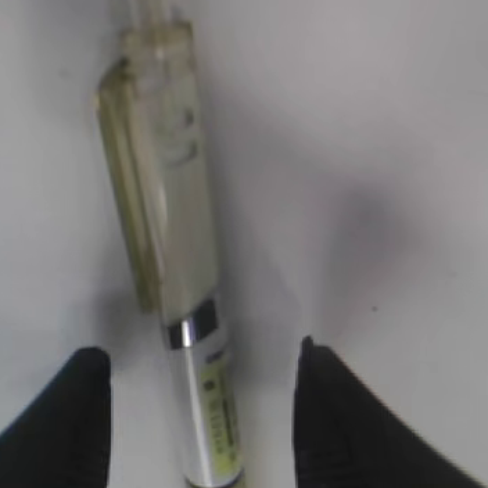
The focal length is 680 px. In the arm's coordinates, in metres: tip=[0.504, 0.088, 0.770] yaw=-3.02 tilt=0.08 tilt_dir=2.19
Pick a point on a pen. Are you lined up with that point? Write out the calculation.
Pen: at (187, 325)
Where the gripper would land: (203, 396)
Gap right in the picture ≈ -0.002 m
Gap up in the picture ≈ 0.014 m
Picture right, in the arm's axes = (cos(yaw), sin(yaw)) = (cos(-3.02), sin(-3.02)) = (-0.993, -0.121)
Picture up, in the arm's axes = (-sin(yaw), cos(yaw)) = (0.121, -0.993)
Move = gap right · picture right + gap up · picture up = -0.002 · (-0.993, -0.121) + 0.014 · (0.121, -0.993) = (0.004, -0.014) m
Target = tip + move = (0.504, 0.088) + (0.004, -0.014) = (0.508, 0.074) m
Length of the move = √(0.004² + (-0.014)²) = 0.015 m
Lined up (within 0.02 m)? 0.015 < 0.02, so yes
